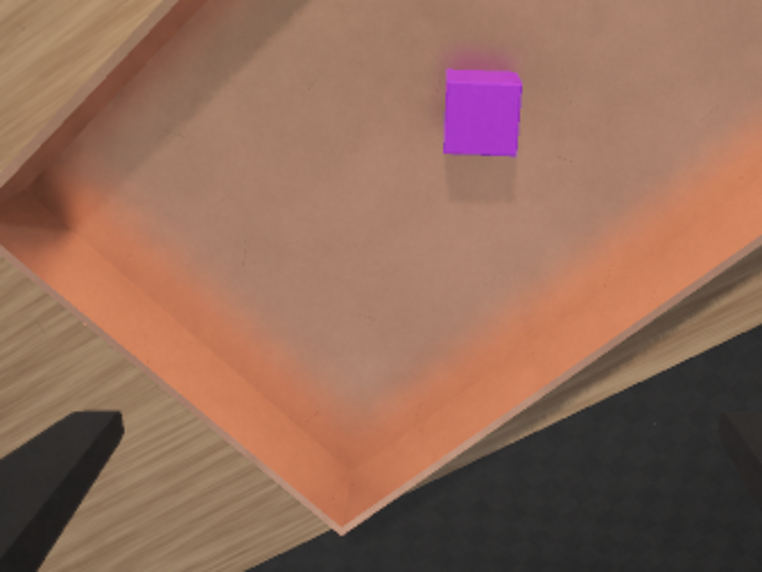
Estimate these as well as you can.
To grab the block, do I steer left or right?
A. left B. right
B.
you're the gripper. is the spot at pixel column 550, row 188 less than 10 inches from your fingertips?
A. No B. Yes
B.
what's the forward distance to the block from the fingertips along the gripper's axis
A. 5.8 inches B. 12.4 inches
A.
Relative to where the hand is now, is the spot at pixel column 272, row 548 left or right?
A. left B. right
A.
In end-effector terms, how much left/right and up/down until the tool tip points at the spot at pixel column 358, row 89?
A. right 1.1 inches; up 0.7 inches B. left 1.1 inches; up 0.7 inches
B.
